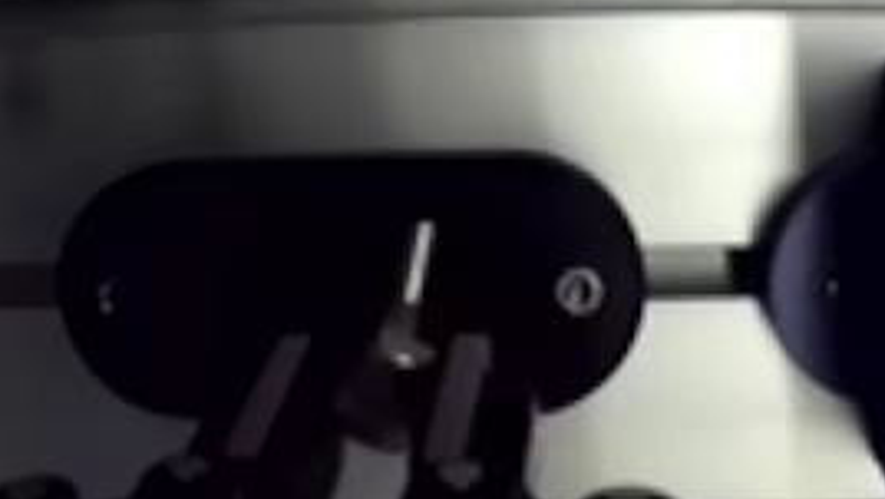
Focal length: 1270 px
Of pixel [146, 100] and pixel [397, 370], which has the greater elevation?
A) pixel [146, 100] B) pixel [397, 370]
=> B
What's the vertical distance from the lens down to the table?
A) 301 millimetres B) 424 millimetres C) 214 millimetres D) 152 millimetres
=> C
